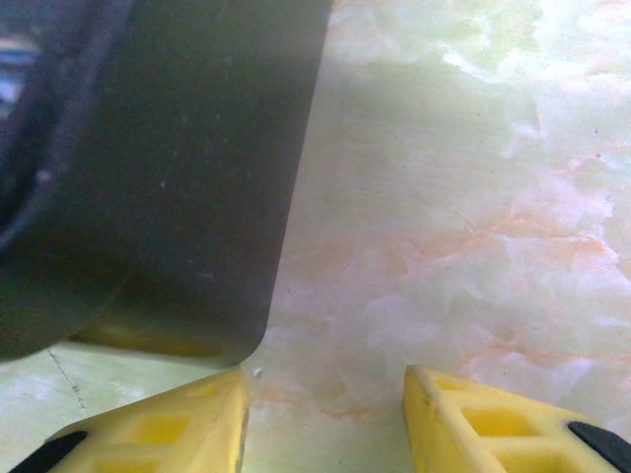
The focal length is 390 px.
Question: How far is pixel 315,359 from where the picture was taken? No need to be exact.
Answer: 0.10 m

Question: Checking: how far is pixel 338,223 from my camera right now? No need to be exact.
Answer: 0.11 m

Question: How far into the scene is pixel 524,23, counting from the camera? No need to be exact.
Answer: 0.14 m

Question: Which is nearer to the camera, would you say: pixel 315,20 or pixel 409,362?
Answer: pixel 409,362

